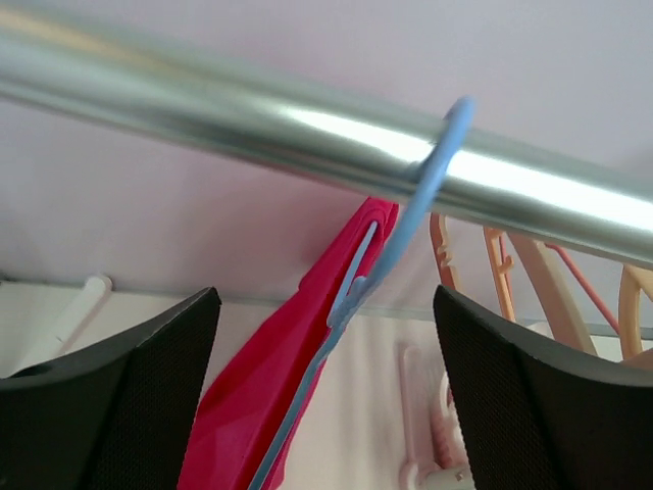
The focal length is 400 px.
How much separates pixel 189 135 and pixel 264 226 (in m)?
0.39

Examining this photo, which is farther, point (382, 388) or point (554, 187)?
point (382, 388)

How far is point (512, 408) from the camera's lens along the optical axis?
88 mm

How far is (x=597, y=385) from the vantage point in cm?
6.1

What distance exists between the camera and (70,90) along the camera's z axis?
7.7cm

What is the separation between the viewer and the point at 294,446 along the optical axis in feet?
1.68

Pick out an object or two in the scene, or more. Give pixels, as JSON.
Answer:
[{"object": "light blue hanger", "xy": [393, 255]}]

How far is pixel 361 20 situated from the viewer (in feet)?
0.92

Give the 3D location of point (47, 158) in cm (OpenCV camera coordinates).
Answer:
(-27.4, -8.7, 38.3)

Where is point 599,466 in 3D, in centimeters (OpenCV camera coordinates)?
(4.3, 3.5, 6.3)

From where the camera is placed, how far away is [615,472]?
0.06 meters

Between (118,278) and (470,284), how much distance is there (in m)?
0.51

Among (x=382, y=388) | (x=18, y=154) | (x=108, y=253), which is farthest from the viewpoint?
(x=382, y=388)

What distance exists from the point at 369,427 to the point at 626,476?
0.53m

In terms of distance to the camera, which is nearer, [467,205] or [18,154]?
[467,205]

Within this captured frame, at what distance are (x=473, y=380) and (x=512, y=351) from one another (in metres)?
0.03

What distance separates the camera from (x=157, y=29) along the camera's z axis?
281 mm

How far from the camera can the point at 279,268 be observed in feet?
1.81
